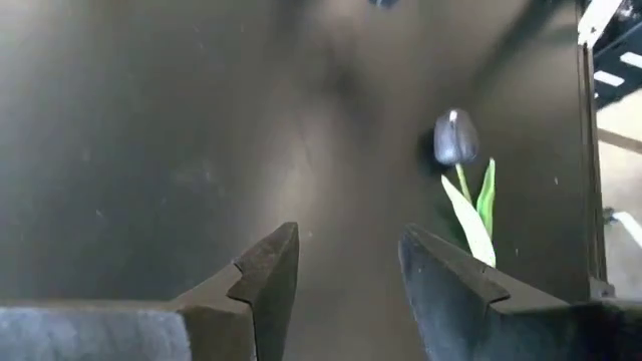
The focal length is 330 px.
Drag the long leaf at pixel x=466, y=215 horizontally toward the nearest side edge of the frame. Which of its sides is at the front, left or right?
right
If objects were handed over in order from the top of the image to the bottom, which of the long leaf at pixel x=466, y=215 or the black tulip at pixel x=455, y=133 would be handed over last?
the long leaf
